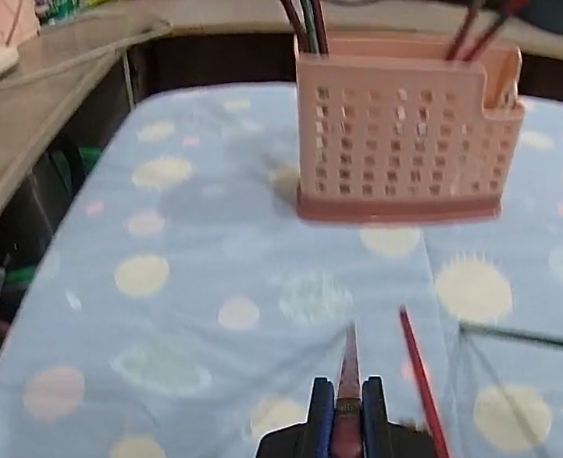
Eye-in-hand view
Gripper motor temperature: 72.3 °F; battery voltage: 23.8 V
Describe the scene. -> A pink perforated holder with several sticks in it stands on a light blue cloth patterned with pale yellow and pink spots. Closer to the camera, the dark gripper is at the bottom edge, near a thin red stick and a dark greenish one lying on the cloth. A counter edge runs along the left and behind the table.
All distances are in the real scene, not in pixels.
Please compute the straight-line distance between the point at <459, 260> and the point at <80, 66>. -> approximately 51.3 centimetres
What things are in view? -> Pink holder, thin sticks, spotted blue cloth, counter, dark gripper
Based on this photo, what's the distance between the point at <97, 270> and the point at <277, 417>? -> approximately 19.8 centimetres
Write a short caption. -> A robot gripper reaches over a spotted blue tablecloth with thin sticks and a pink holder on it.
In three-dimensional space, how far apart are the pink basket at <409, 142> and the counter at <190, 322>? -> approximately 21.2 centimetres
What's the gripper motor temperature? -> The gripper motor temperature is 72.3 °F.
